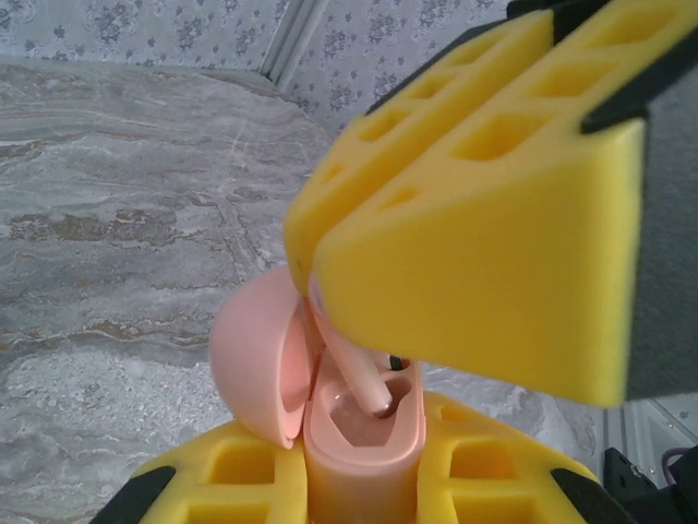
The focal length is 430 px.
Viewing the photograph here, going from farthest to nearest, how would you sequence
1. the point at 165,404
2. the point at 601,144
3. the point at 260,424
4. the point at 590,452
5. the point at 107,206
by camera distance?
the point at 590,452, the point at 107,206, the point at 165,404, the point at 260,424, the point at 601,144

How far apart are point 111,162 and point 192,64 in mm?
320

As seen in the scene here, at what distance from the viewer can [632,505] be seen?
1.341 ft

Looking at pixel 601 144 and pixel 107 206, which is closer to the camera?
pixel 601 144

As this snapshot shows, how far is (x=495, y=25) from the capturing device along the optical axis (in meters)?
0.09

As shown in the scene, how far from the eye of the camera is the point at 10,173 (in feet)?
1.06

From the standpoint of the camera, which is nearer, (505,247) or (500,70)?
(505,247)

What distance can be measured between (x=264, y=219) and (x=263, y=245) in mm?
40

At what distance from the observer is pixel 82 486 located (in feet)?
0.71

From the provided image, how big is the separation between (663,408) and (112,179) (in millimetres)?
804

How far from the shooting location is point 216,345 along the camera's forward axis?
0.223 feet

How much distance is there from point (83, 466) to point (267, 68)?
70.9 cm

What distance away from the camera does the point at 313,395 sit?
0.07 m

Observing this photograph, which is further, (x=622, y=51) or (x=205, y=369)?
(x=205, y=369)

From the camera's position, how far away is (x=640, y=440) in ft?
1.83

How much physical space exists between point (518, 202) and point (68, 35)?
590 mm

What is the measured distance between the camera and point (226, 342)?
0.218 feet

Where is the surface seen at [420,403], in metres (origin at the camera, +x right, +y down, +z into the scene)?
(0.011, 0.024, 0.073)

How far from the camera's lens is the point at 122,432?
244mm

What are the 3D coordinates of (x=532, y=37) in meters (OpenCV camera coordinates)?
(0.032, -0.040, 0.076)

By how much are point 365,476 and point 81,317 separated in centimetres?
28.1

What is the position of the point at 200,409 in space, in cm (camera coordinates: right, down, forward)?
(-10.1, 9.6, 27.8)

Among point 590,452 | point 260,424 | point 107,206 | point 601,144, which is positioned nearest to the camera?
point 601,144
